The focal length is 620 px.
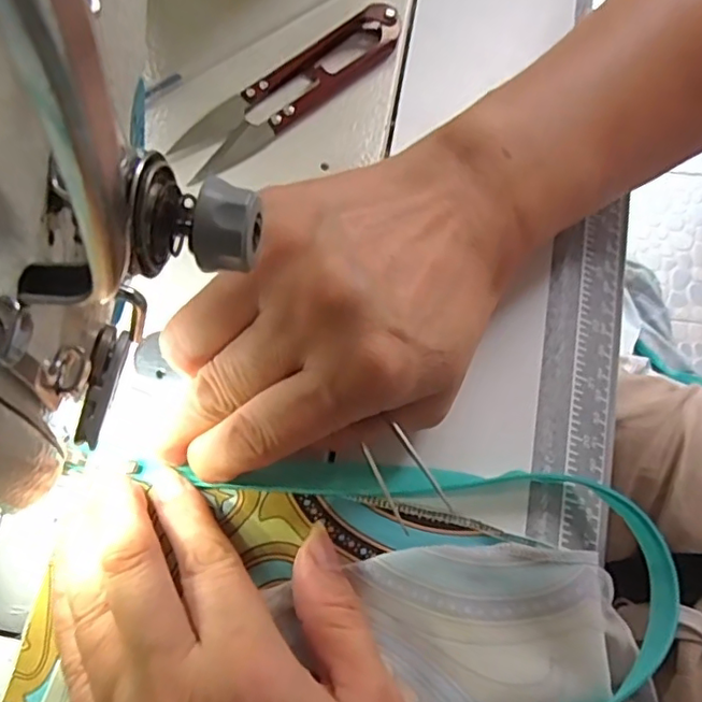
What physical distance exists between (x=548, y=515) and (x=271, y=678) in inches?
4.92

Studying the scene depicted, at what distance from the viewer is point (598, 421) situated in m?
0.256

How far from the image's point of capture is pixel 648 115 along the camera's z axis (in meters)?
0.253

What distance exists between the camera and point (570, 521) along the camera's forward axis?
0.231 meters

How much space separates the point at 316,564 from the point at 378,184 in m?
0.131

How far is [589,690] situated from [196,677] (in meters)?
0.133

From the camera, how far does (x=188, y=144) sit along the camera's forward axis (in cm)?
28.3

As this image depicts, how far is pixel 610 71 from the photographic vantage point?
0.244 meters

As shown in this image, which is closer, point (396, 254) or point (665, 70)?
point (396, 254)

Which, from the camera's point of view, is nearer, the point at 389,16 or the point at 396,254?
the point at 396,254

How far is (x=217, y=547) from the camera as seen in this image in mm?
190

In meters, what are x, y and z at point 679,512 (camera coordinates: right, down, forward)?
(0.220, 0.113, 0.414)

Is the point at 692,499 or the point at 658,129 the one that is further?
the point at 692,499

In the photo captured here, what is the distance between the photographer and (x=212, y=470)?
196 mm

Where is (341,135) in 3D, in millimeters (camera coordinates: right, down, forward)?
(-6, -91, 293)

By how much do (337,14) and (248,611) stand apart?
0.898 ft

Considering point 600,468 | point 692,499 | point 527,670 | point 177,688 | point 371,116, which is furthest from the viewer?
point 692,499

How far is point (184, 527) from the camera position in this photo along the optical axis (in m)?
0.197

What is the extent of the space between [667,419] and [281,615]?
32.4cm

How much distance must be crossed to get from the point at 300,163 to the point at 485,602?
19.6cm

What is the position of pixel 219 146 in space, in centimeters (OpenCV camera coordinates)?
(-5.9, -8.5, 28.4)

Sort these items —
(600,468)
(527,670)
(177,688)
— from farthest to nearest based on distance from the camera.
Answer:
(600,468), (527,670), (177,688)

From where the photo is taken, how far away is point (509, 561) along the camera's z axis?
8.00 inches
